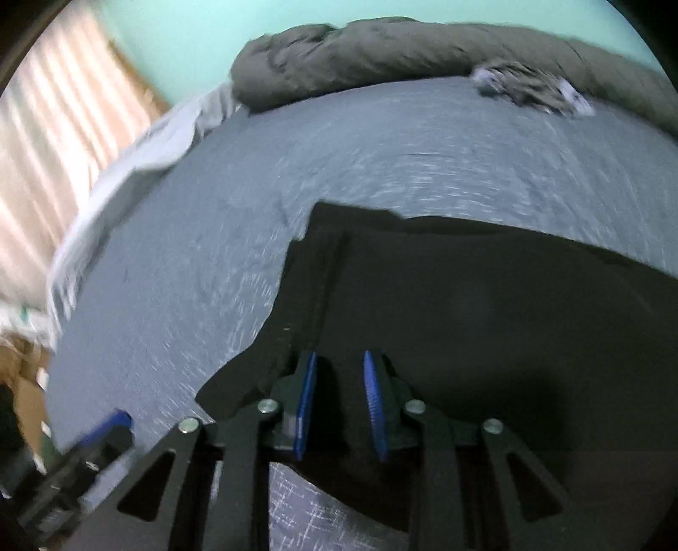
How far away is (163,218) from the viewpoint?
0.449 metres

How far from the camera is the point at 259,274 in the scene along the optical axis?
24.9 cm

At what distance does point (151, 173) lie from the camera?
1.949 feet

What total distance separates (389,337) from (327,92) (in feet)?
2.119

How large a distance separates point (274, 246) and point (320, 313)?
14.4cm

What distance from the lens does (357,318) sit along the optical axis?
0.137 m

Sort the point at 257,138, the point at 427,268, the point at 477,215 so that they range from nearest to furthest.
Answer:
the point at 427,268
the point at 477,215
the point at 257,138

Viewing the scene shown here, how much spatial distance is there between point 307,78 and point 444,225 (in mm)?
600

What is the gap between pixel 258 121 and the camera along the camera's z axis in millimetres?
586

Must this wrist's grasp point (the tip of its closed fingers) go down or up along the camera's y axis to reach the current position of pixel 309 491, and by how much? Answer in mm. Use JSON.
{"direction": "down", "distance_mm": 96}

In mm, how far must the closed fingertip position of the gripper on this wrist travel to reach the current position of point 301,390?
45

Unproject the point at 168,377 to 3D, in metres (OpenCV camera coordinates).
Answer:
(-0.175, 0.088, 0.220)

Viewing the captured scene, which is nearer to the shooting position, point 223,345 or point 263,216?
point 223,345

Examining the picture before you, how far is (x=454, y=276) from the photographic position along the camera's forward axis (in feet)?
0.426

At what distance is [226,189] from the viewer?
1.313 ft

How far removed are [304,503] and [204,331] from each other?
18.1 cm

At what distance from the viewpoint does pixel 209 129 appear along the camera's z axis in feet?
2.377

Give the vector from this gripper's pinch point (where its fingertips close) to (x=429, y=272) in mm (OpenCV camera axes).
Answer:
(49, -47, 7)

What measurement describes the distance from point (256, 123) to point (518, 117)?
61.3 centimetres

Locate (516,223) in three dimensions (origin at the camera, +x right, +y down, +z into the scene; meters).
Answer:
(0.155, -0.059, 0.182)

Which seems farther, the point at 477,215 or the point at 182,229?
the point at 182,229

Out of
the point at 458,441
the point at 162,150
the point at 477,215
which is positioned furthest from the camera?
the point at 162,150

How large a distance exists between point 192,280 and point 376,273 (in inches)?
9.69

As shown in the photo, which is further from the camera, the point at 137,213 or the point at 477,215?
the point at 137,213

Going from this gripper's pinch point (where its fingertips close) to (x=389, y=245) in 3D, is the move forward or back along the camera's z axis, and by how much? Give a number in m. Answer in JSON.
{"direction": "forward", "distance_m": 0.023}

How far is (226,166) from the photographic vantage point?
466 millimetres

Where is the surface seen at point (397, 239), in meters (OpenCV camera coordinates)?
(0.036, -0.032, 0.153)
